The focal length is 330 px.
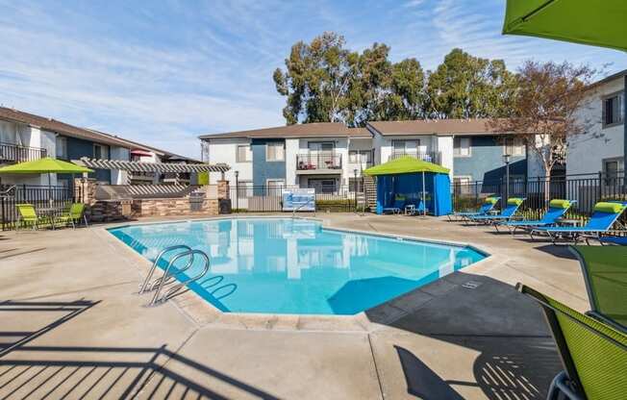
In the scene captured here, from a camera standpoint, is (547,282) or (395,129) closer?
(547,282)

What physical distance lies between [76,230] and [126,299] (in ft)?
33.6

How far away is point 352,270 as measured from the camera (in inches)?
293

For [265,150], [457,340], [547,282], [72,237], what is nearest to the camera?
[457,340]

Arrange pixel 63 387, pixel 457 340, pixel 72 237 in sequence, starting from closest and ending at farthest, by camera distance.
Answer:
pixel 63 387, pixel 457 340, pixel 72 237

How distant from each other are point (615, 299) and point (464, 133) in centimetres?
2477

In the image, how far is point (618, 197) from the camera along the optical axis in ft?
37.1

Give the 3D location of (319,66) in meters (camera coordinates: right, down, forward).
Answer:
(0.70, -14.97, 37.25)

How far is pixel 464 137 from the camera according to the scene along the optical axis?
995 inches

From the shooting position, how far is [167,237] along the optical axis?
12164 millimetres

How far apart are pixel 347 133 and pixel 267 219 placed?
11.9 meters

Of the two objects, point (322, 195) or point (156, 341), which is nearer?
point (156, 341)

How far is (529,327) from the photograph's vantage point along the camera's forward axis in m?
3.26

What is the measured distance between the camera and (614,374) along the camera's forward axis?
1.21 meters

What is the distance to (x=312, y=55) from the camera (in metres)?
37.2

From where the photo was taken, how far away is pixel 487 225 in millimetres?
12352

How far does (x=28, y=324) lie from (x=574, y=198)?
2148 centimetres

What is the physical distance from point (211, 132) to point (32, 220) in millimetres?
16356

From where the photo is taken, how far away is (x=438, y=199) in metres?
16.9

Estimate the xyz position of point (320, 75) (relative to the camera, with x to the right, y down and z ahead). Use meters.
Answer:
(0.79, -13.66, 36.34)

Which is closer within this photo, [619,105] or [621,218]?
[621,218]

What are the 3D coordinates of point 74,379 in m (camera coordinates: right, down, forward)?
(-1.75, 1.31, 2.42)

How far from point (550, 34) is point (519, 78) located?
19119 millimetres
